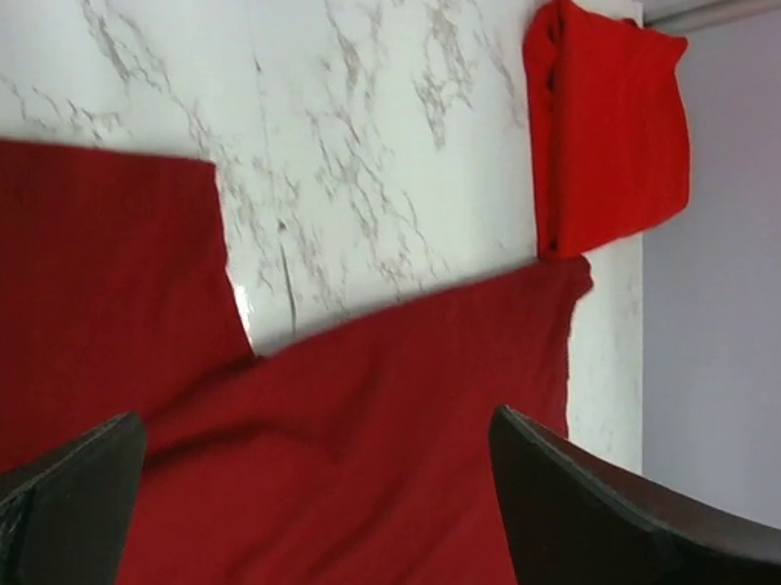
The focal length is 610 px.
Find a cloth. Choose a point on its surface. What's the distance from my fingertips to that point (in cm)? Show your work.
Where the fingertips would meet: pixel (313, 421), depth ≈ 14.9 cm
Cloth: pixel (607, 108), depth ≈ 52.6 cm
Forward = object depth - fingertip depth = 52.6 - 14.9 = 37.7 cm
Right of the fingertips ≈ 25.5 cm
Down from the fingertips ≈ -22.7 cm
Total distance = sqrt(forward^2 + right^2 + down^2) = sqrt(37.7^2 + 25.5^2 + (-22.7)^2) = 50.9 cm
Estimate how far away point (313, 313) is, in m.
0.357
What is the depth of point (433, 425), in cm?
43.6
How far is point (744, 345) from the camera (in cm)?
68.9
